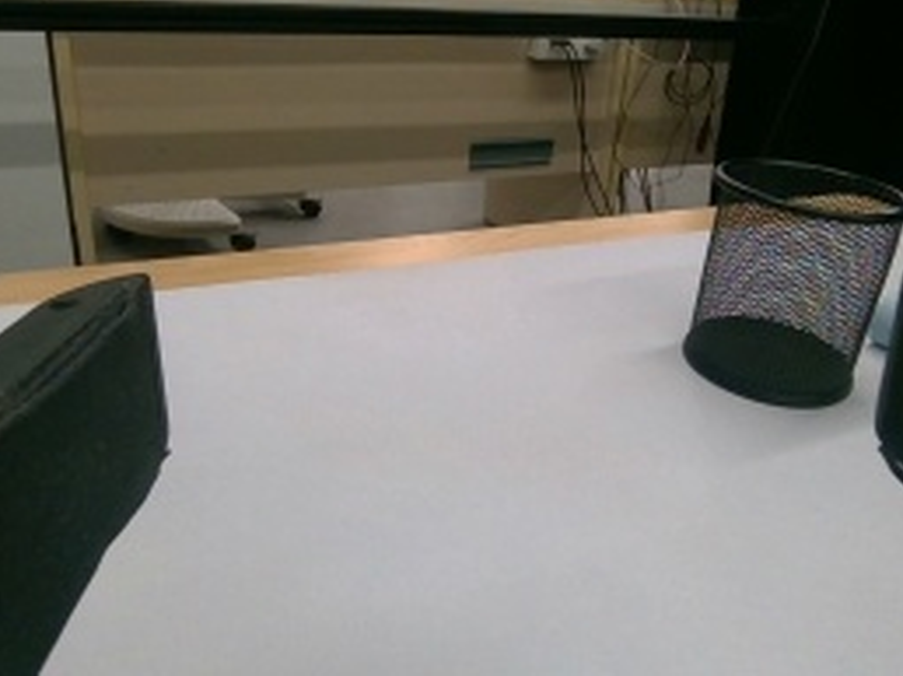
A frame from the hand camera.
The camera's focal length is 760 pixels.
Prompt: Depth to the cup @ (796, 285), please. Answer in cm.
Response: 34.0 cm

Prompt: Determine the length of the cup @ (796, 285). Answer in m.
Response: 0.125 m

